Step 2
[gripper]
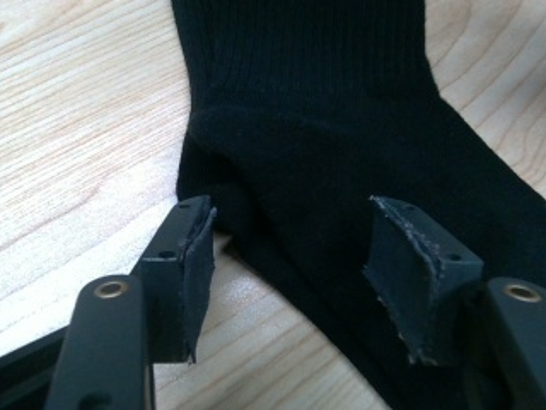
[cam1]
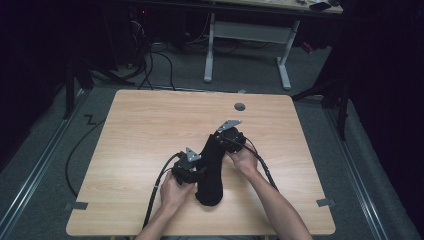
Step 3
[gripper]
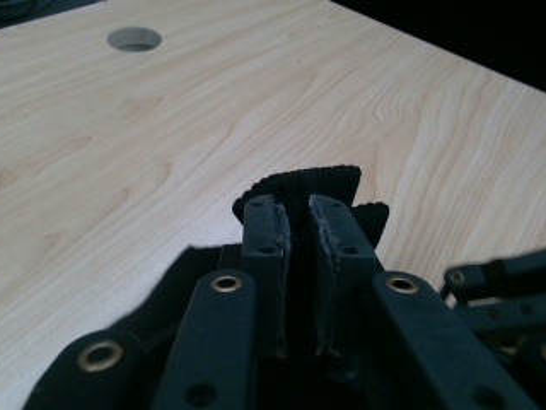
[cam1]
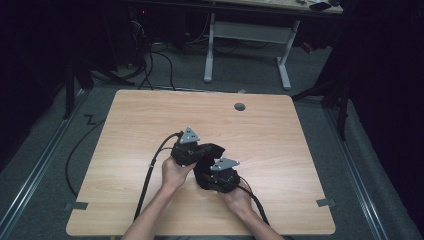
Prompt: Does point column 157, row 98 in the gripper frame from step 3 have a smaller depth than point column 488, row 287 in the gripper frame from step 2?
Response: no

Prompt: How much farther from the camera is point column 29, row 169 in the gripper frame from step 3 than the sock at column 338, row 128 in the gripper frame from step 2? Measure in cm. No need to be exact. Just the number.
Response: 11

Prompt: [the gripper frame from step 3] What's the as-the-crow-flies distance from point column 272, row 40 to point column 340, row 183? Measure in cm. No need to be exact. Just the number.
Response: 30

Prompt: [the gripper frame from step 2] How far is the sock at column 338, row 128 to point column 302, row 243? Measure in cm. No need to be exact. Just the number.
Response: 4

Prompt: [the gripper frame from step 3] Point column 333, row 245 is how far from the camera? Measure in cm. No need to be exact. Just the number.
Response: 8

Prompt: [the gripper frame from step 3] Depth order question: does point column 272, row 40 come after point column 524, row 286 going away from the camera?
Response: yes

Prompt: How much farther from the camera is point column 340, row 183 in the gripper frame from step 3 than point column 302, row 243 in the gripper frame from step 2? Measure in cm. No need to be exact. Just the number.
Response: 4

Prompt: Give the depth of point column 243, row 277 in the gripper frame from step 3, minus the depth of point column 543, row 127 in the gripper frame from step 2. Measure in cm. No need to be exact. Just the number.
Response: -7

